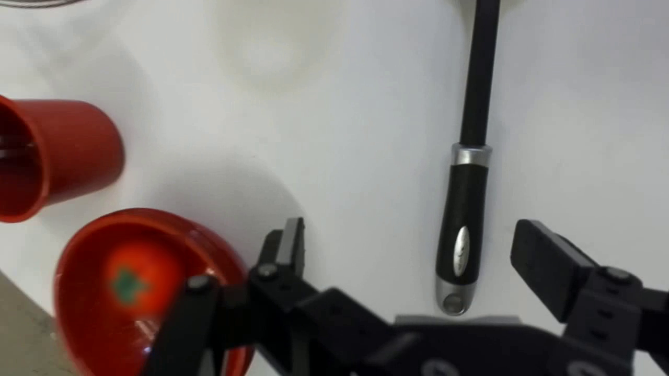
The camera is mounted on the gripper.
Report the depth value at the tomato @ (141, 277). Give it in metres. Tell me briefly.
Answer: The z-distance from the camera to the tomato @ (141, 277) is 0.286 m.
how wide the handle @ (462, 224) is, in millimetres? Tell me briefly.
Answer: Width-wise, the handle @ (462, 224) comes in at 27 mm.
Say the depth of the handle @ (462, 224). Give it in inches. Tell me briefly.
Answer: The distance from the camera to the handle @ (462, 224) is 10.2 in.
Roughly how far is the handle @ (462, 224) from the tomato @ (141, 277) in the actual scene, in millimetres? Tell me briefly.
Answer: The real-world distance between the handle @ (462, 224) and the tomato @ (141, 277) is approximately 235 mm.
